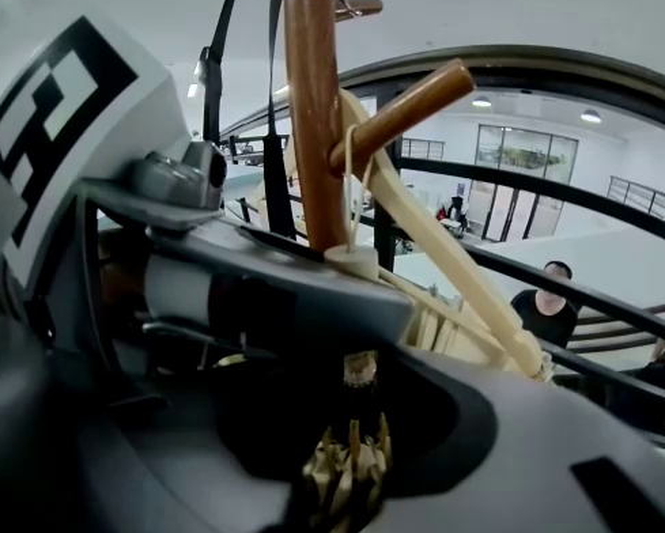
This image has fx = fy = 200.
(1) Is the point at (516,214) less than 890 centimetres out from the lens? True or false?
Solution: true
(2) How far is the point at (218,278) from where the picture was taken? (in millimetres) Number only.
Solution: 73
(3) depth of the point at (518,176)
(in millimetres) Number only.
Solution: 254
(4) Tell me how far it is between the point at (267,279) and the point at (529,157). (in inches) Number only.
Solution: 289.2
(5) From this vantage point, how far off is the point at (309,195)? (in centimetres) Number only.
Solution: 14.0
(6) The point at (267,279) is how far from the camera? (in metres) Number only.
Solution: 0.078
